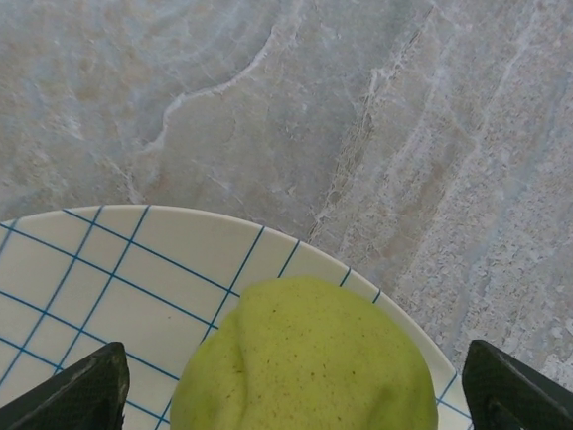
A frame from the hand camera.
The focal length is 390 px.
**Find a plate. Give the pixel, then the depth in inches.**
(x=86, y=270), 5 in

**Do you have the yellow-green fruit in sight? Write 1 for yes and 0 for no.**
1

**Depth of the point at (x=363, y=420) from the viewer? A rough figure will do.**
3 in.

